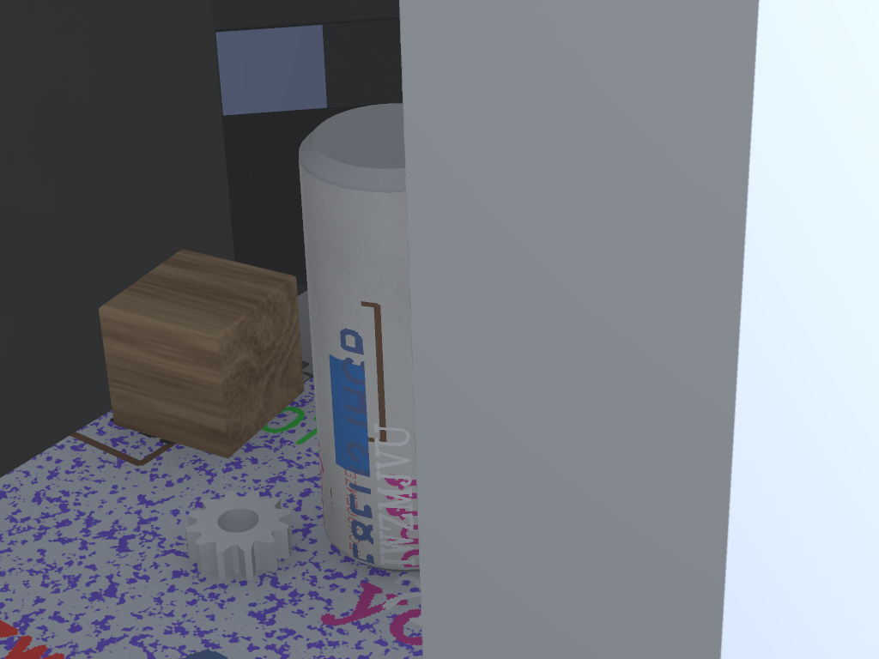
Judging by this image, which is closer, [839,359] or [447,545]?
[839,359]

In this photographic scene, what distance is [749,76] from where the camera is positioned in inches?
11.95

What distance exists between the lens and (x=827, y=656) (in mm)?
353

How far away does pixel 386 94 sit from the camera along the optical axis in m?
3.209

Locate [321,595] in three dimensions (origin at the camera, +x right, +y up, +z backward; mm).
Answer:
(-35, -79, -532)

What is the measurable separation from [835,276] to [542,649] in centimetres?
11.8

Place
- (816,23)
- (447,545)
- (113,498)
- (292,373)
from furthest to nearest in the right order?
(292,373)
(113,498)
(447,545)
(816,23)

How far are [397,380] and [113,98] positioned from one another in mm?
632

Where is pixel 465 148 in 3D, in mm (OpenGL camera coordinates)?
(5, 34, -337)

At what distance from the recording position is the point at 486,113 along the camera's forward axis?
0.331 metres

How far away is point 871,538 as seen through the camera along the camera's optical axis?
0.335 meters

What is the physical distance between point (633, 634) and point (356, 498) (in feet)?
0.550

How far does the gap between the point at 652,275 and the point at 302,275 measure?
1315 mm

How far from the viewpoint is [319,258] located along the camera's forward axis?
0.495 meters

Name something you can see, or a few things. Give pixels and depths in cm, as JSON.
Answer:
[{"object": "block", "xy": [203, 351], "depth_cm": 57.8}]

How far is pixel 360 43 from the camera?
3.437 meters

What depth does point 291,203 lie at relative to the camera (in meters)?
1.767

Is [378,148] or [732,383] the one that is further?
[378,148]
